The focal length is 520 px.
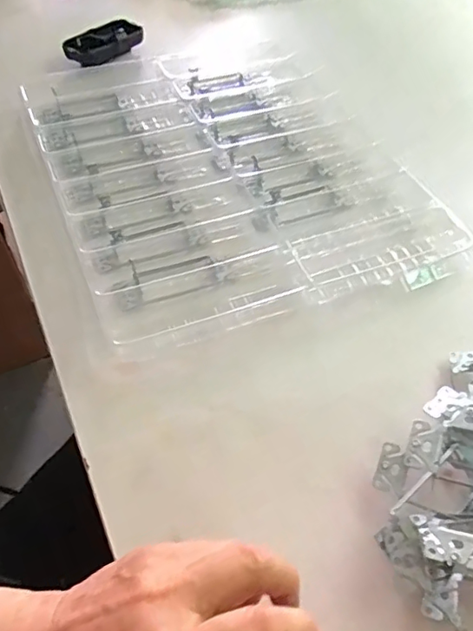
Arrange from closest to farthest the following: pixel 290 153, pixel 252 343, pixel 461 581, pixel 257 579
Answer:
1. pixel 257 579
2. pixel 461 581
3. pixel 252 343
4. pixel 290 153

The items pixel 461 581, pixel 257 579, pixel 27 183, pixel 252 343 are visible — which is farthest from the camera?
pixel 27 183

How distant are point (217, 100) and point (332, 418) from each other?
0.417 meters

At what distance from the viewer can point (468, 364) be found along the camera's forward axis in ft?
1.321

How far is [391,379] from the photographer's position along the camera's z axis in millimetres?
410

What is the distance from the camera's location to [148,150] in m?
0.590

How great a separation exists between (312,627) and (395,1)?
94.3cm

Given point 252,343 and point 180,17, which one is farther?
point 180,17

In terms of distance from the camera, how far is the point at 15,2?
793mm

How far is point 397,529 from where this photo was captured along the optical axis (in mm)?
313

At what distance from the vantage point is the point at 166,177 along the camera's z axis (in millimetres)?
559

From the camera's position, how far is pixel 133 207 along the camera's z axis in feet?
1.657

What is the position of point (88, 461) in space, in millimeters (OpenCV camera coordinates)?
(-103, 101, 365)

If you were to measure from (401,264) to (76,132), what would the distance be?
380mm

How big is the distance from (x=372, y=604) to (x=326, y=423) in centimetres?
12.0

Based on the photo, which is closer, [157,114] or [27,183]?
[27,183]

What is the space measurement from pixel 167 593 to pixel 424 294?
0.324 meters

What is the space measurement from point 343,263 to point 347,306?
0.186ft

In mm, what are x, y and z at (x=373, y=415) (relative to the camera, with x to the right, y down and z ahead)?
(102, 74, 386)

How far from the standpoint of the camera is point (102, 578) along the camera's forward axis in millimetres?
268

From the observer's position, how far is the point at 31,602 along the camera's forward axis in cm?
26.6

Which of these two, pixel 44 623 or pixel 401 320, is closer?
pixel 44 623

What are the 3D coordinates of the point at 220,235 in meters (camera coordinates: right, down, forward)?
(-0.015, -0.076, 0.498)
